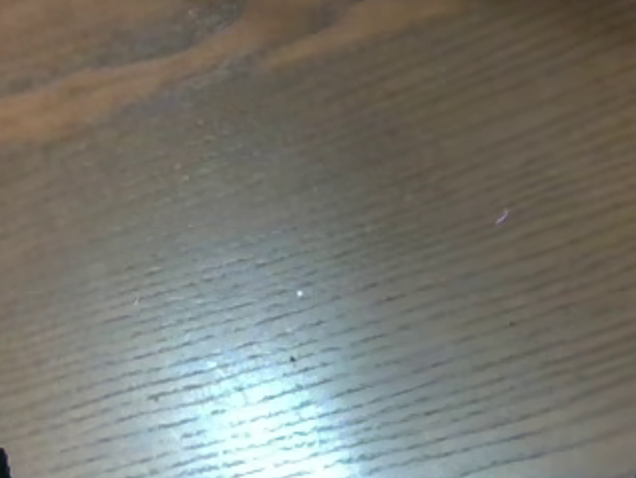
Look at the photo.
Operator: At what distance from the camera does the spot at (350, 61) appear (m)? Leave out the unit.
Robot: 0.195
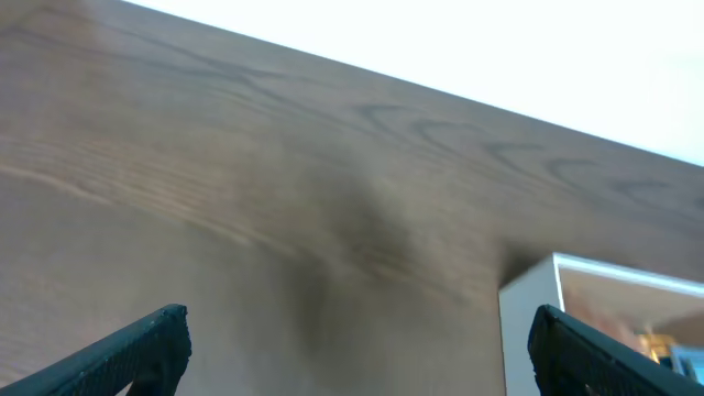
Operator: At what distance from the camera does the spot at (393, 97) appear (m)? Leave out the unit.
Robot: 0.553
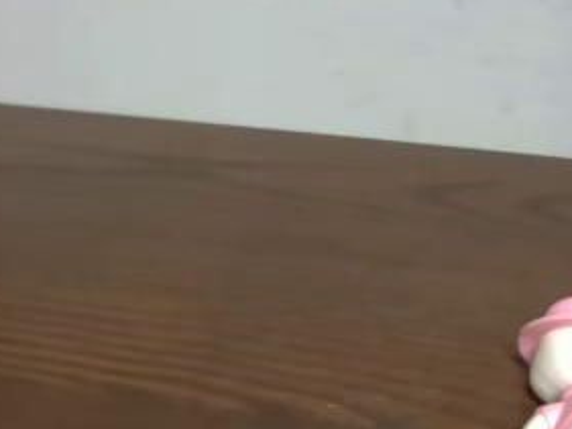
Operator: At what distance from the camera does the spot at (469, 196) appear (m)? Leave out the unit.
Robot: 0.514
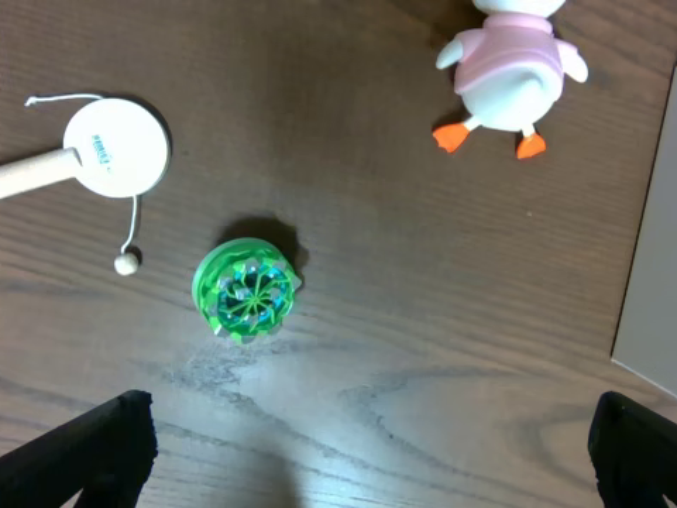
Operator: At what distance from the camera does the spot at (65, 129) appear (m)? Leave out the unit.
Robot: 0.249
